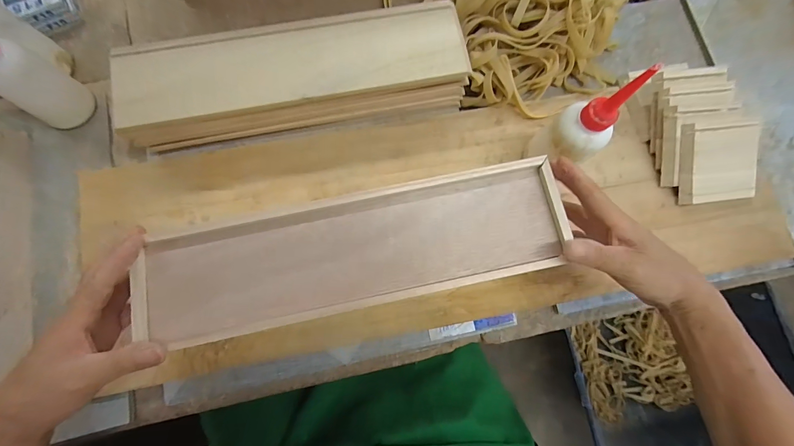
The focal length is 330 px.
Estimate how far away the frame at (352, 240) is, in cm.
30.2
